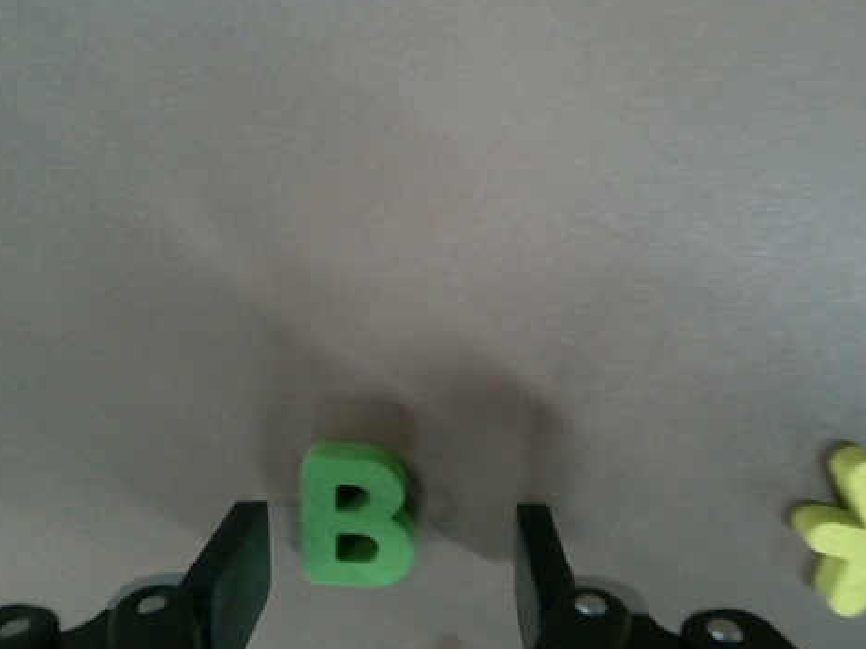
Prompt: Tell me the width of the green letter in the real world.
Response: ~2.3cm.

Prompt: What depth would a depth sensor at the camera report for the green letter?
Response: ~15.5cm.

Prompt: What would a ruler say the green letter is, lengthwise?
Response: ~3.2cm.

